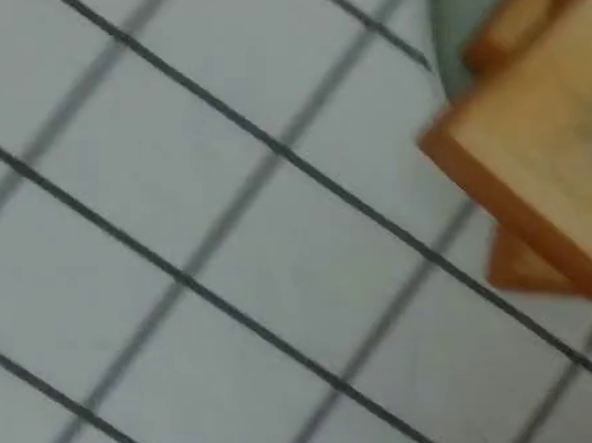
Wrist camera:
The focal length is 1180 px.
Input: distance from camera to pixel (317, 55)? Answer in a sentence.
Output: Pixel (317, 55) sits 12.1 in from the camera.
Input: Report the depth value at pixel (395, 136). Answer in a sentence.
Output: The distance from the camera to pixel (395, 136) is 12.2 in.
Input: How far is pixel (420, 367) from where the picture was taken? Answer in a sentence.
Output: Pixel (420, 367) sits 11.9 in from the camera.
